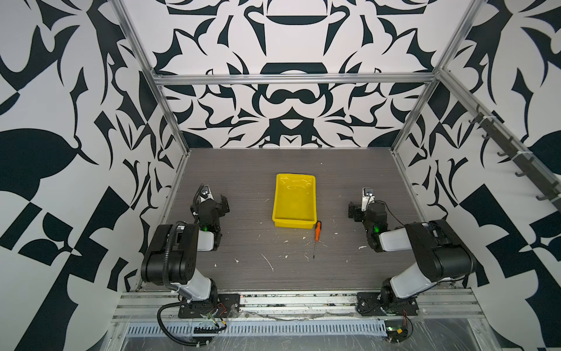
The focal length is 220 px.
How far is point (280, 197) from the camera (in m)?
1.04
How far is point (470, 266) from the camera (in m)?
0.46
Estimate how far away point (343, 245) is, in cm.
89.1
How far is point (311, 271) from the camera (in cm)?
83.2
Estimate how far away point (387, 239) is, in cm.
67.0
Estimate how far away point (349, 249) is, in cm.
88.1
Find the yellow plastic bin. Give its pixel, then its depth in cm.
(294, 205), 101.8 cm
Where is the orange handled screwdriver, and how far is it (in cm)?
(318, 224), 92.7 cm
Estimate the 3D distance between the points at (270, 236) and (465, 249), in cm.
63.0
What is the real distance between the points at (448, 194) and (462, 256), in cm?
52.6
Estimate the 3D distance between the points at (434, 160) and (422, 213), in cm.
25.5
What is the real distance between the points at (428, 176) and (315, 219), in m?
0.57
